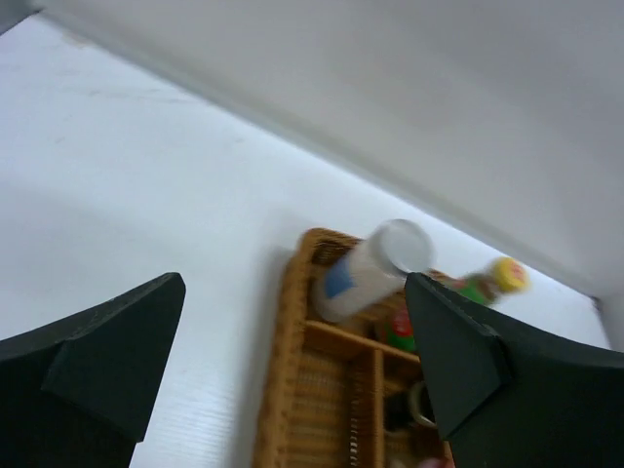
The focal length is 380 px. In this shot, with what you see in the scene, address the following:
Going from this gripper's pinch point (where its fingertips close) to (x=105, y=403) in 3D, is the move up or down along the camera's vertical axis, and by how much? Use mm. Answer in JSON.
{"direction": "down", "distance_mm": 24}

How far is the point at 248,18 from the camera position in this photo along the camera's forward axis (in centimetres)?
48.2

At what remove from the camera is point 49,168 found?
1.282 ft

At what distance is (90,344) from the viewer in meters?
0.087

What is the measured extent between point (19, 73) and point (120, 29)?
15.3 cm

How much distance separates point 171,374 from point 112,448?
0.878ft

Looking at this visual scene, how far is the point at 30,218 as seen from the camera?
0.358 meters

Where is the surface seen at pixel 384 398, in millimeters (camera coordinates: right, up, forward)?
(85, -170, 405)

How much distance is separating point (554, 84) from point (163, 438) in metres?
0.594

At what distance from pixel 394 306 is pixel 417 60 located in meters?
0.320

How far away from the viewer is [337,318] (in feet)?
1.417

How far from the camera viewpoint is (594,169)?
57.2cm

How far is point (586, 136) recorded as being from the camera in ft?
1.742

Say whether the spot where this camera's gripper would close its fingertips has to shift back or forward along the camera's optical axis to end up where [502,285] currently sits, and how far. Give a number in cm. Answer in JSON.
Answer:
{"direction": "forward", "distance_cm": 18.0}

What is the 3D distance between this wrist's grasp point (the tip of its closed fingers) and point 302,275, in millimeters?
245

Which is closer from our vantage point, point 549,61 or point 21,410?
point 21,410

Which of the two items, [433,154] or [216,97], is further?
[433,154]

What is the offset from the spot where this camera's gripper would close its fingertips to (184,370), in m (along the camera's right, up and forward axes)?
(-0.107, -0.105, 0.204)

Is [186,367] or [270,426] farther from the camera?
[186,367]

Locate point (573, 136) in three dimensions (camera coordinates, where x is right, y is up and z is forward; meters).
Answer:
(0.382, 0.147, 0.534)

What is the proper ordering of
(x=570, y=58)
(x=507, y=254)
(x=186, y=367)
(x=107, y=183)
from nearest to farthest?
(x=186, y=367) → (x=107, y=183) → (x=570, y=58) → (x=507, y=254)

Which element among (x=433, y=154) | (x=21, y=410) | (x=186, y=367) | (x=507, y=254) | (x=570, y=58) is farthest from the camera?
(x=507, y=254)

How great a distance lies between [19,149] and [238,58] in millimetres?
294

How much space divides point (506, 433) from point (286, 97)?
21.90 inches

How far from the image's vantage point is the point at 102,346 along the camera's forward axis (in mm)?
93

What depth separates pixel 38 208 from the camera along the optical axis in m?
0.366

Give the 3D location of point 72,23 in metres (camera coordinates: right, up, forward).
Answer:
(-0.314, 0.292, 0.509)
